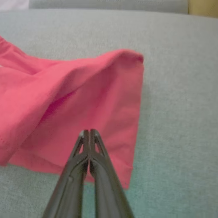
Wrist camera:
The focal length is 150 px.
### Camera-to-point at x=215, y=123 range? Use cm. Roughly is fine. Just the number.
19

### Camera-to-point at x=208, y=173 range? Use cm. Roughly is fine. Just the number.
16

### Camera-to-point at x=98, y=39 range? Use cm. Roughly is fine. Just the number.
28

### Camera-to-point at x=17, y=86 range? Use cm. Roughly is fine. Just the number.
13

